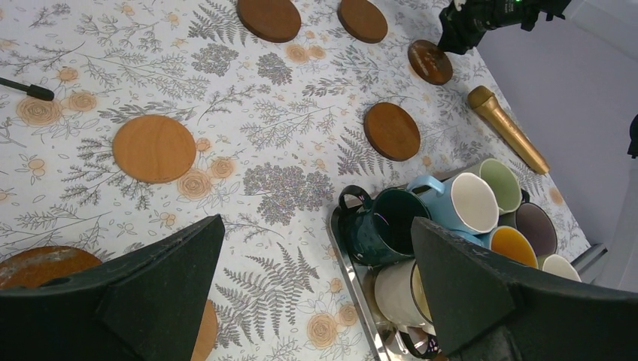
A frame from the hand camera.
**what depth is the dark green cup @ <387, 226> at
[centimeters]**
46.5

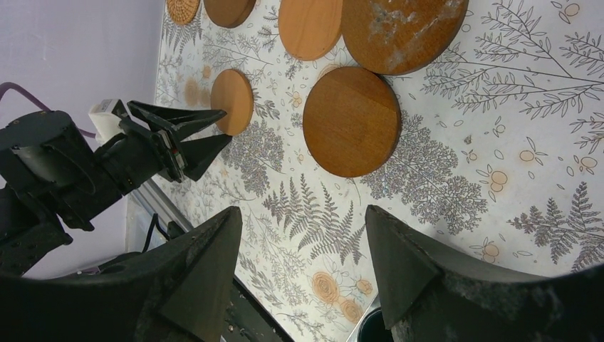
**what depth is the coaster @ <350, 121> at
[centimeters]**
30.2

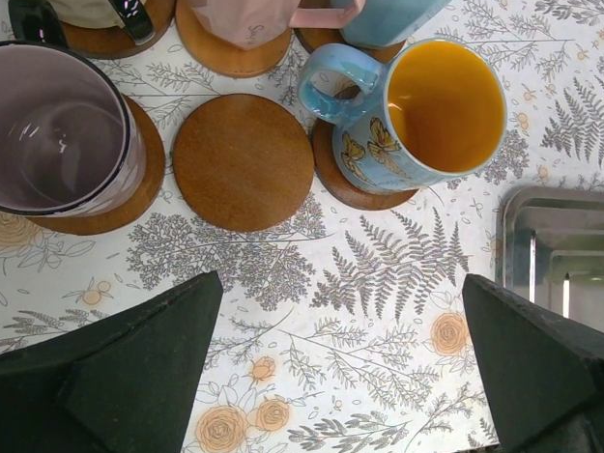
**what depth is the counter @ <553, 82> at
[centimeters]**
40.9

